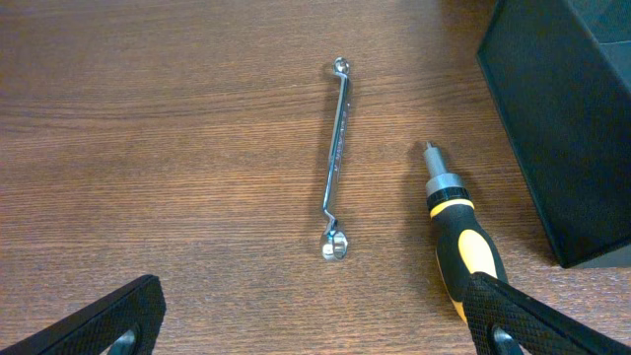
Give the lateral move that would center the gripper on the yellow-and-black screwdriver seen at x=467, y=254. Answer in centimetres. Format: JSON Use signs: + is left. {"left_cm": -7.6}
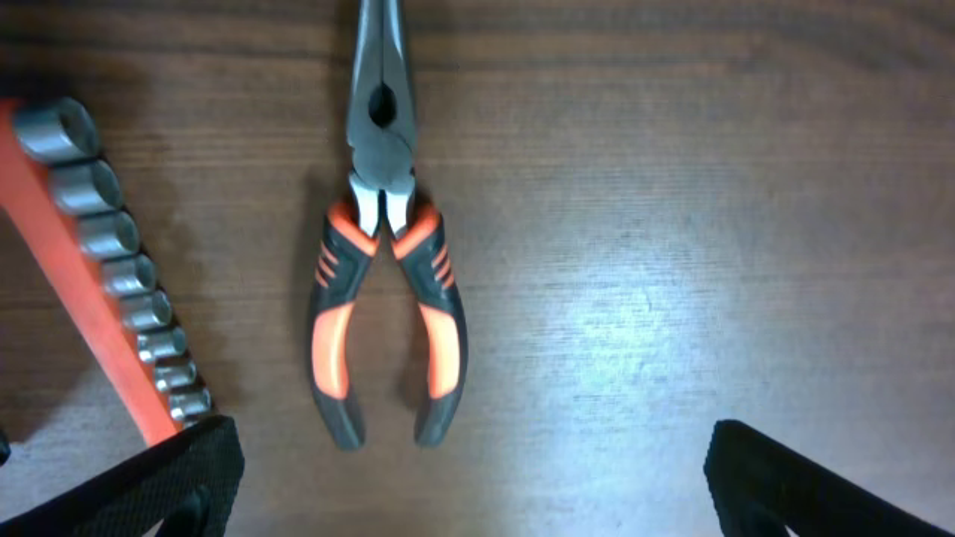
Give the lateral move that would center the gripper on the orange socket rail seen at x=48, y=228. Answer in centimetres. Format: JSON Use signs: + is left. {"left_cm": 11.5}
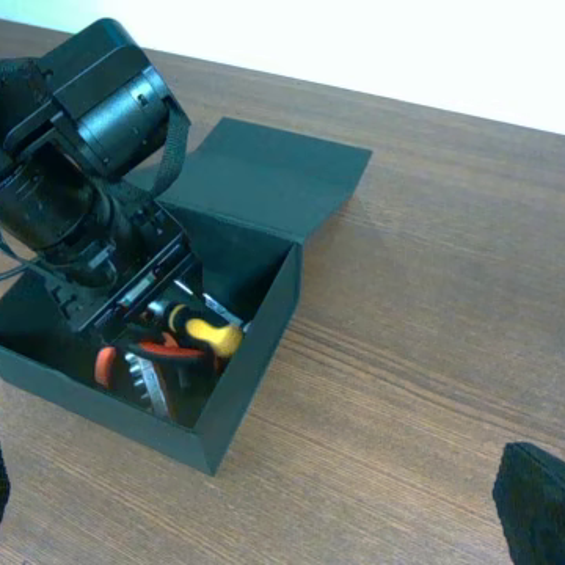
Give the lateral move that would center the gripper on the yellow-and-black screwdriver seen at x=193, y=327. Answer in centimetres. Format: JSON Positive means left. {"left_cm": 4.5}
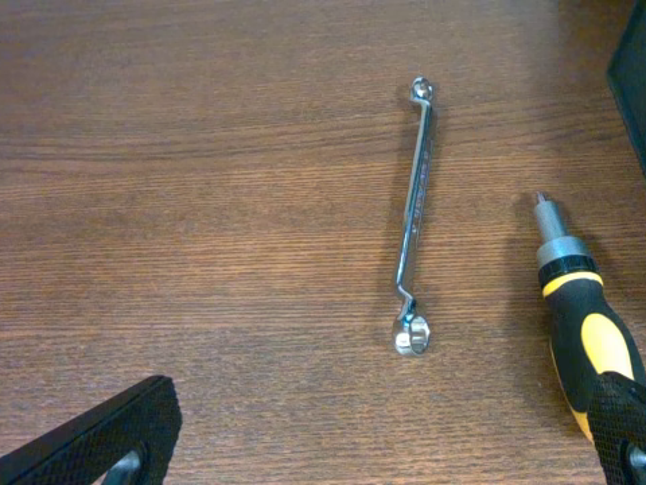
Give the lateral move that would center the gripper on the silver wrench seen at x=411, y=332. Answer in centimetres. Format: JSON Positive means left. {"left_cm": -1.1}
